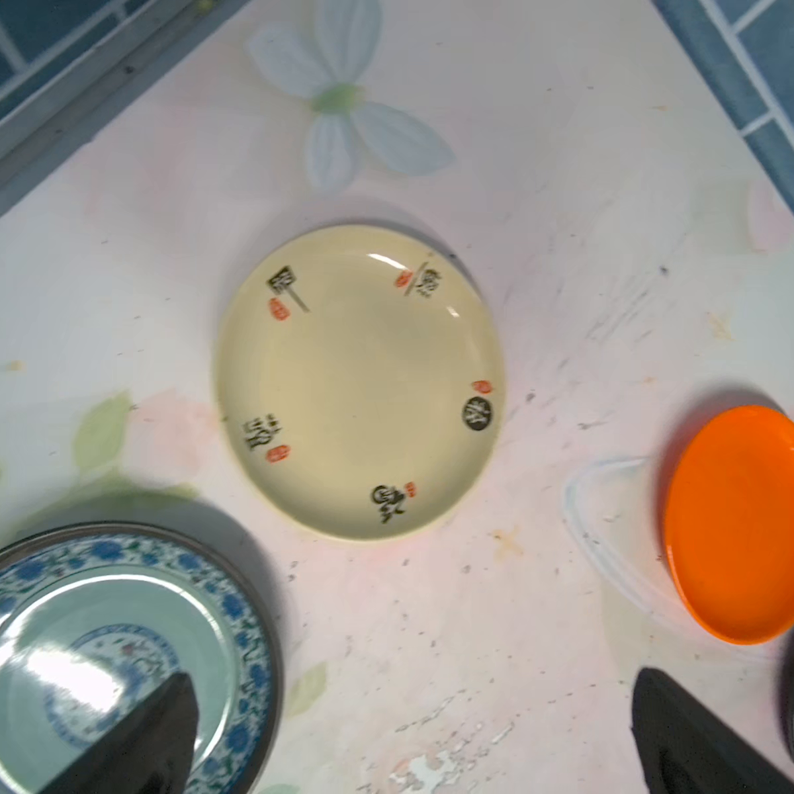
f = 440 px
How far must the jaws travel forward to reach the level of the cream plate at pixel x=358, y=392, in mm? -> 165 mm
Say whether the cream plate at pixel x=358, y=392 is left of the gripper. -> Yep
